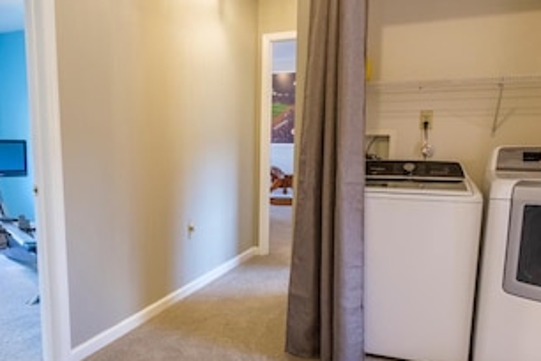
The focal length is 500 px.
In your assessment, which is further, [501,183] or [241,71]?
[241,71]

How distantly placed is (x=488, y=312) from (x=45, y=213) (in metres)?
2.15

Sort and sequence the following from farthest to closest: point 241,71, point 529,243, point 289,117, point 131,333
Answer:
point 289,117, point 241,71, point 131,333, point 529,243

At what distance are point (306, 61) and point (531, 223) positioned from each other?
1.26m

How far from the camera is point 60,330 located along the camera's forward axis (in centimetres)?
236

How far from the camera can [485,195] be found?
2729 mm

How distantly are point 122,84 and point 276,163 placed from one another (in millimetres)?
5976

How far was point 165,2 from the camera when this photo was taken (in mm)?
3231

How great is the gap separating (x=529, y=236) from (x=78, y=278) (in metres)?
2.14

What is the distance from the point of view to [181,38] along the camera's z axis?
135 inches

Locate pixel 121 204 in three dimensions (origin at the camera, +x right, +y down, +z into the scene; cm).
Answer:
(-88, 14, 282)

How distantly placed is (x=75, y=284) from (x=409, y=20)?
2.45m

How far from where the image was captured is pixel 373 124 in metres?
3.30

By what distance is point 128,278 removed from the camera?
9.54 ft

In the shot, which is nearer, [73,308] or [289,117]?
[73,308]

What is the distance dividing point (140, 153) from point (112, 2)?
851 millimetres

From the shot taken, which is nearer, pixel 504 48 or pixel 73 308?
pixel 73 308

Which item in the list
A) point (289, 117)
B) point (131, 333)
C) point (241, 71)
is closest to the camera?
point (131, 333)

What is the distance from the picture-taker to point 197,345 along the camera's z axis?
2747 millimetres

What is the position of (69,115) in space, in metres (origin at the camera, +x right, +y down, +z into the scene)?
(-1.00, -0.32, 2.39)

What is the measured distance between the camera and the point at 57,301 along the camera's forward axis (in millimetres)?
2346

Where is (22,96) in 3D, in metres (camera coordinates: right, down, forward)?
(-2.91, -0.98, 5.56)

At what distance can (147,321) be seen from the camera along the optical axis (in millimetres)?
3069
